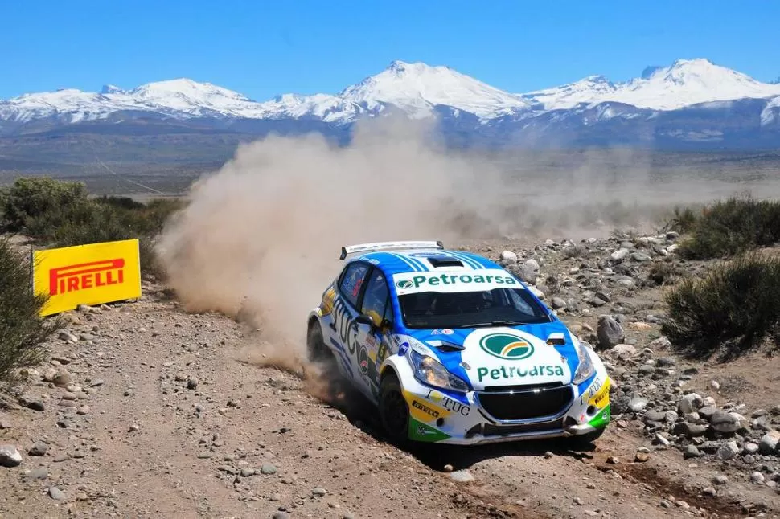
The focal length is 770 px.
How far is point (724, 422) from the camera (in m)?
6.902
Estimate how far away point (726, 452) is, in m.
6.527
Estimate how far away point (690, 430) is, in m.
6.996
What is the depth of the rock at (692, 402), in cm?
754.3
